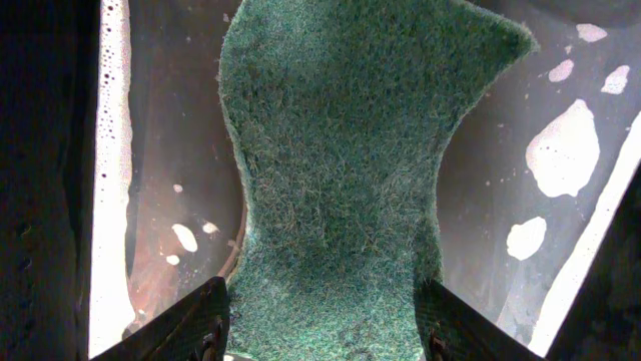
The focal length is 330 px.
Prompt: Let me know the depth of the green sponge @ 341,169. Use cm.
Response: 8.6cm.

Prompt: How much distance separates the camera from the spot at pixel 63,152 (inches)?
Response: 3.8in.

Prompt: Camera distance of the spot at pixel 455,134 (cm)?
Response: 10.5cm.

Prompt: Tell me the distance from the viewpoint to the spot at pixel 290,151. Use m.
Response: 0.086m.

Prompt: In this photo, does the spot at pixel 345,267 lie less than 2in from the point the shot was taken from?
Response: No.

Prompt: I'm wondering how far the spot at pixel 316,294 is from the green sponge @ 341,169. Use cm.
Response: 3.7cm.

